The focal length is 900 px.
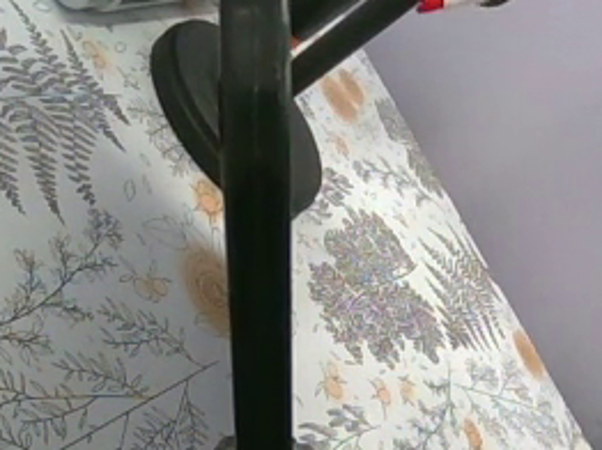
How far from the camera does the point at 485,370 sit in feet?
1.965

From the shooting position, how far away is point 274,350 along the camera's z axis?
0.082 m

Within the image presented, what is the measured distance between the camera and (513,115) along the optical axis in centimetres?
75.3

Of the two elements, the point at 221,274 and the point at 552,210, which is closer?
the point at 221,274

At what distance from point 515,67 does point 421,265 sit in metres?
0.229

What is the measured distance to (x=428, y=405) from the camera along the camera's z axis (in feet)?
1.638

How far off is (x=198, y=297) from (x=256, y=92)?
306 mm

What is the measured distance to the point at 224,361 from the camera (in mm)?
366

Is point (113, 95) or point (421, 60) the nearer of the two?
point (113, 95)

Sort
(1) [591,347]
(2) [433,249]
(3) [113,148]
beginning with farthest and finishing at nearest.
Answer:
(1) [591,347] → (2) [433,249] → (3) [113,148]

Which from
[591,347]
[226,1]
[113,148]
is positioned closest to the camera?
[226,1]

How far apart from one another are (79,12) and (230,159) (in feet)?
1.218

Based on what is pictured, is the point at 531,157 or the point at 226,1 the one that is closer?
the point at 226,1

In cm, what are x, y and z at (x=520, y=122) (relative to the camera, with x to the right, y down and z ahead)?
(17.7, -8.0, 75.0)

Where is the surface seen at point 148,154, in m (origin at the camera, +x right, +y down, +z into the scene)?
(-0.068, -0.030, 0.406)

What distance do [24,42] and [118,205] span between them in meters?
0.077

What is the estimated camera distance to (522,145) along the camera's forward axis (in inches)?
29.57

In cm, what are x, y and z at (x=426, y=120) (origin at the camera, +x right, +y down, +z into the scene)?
(10.5, -8.6, 78.3)

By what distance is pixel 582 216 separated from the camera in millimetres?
734

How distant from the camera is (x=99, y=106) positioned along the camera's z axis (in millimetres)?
395

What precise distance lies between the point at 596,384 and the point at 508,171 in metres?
0.191

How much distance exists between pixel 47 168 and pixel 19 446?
4.73 inches

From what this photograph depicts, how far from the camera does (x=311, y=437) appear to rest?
1.272ft
